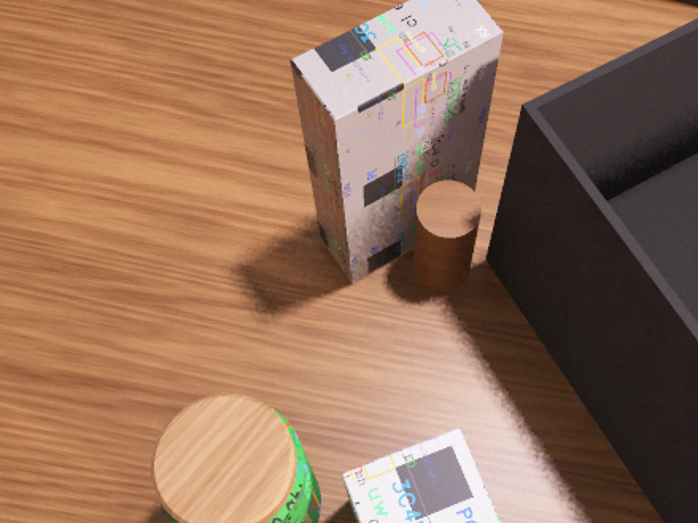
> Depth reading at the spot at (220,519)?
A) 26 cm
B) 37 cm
B)
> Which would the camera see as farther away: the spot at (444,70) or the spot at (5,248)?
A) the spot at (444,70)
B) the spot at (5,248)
B)
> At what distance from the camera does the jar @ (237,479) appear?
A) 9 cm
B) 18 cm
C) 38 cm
C)
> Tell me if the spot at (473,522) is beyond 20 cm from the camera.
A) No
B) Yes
B)
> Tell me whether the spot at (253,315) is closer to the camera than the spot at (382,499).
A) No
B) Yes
A)
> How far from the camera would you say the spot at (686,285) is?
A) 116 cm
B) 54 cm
B)
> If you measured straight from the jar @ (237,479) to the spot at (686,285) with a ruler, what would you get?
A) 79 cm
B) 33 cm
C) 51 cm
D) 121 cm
B)
